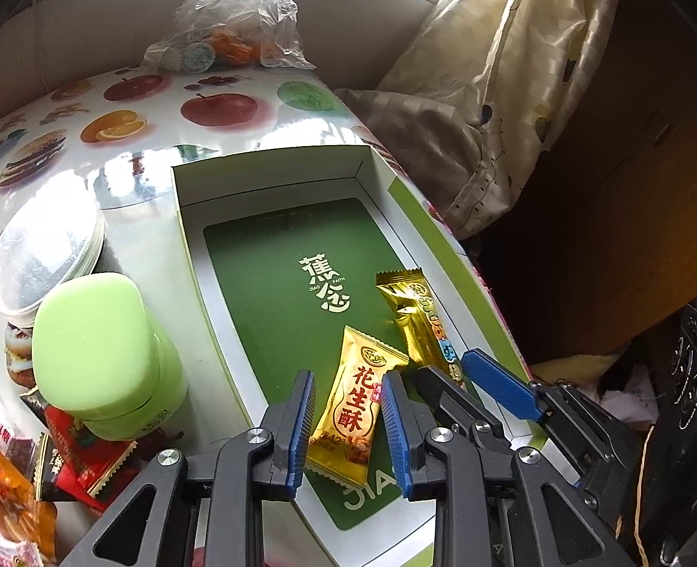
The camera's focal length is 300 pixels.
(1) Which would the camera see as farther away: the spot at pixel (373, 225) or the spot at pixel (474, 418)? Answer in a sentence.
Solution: It would be the spot at pixel (373, 225).
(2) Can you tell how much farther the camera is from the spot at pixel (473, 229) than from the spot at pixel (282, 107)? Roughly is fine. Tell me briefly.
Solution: By about 26 centimeters.
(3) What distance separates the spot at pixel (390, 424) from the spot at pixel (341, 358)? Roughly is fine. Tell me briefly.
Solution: Roughly 6 centimeters in a straight line.
